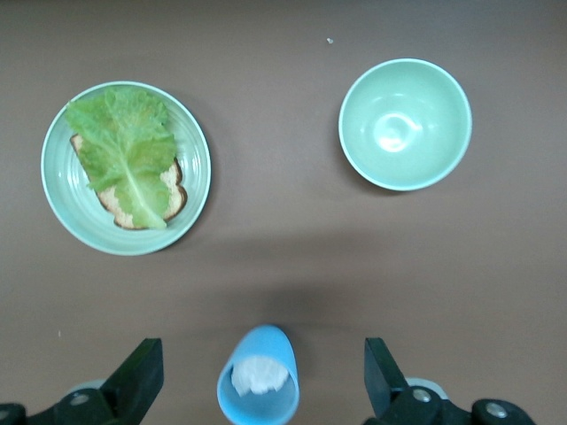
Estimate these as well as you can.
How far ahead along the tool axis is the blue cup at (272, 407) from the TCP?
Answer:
~0.187 m
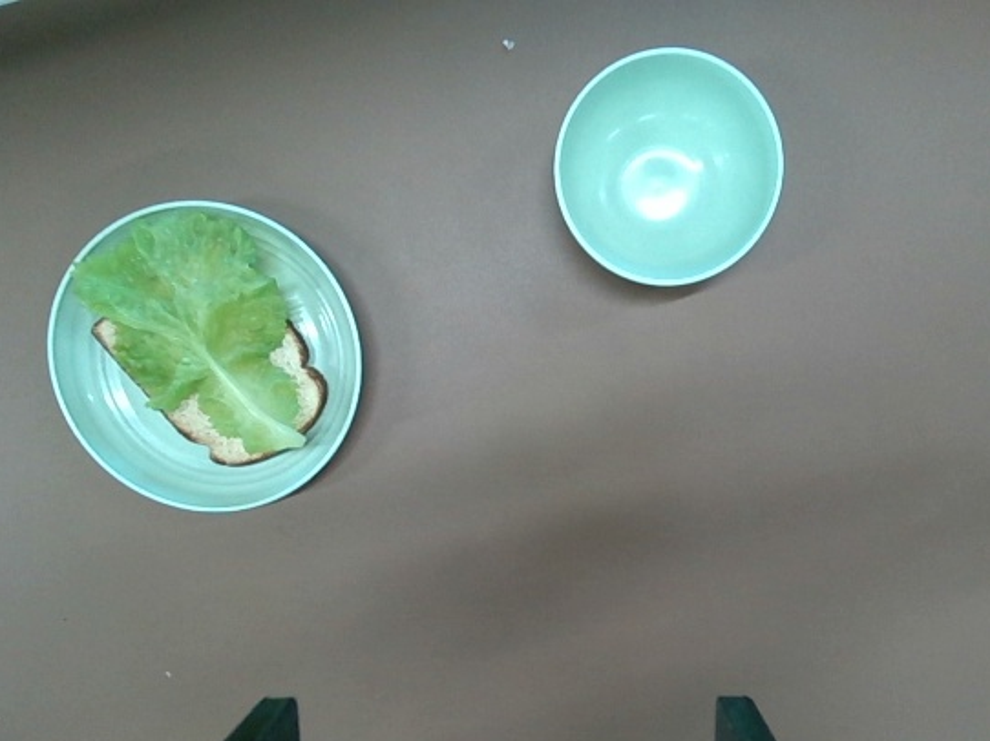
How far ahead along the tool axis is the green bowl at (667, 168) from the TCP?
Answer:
~0.308 m
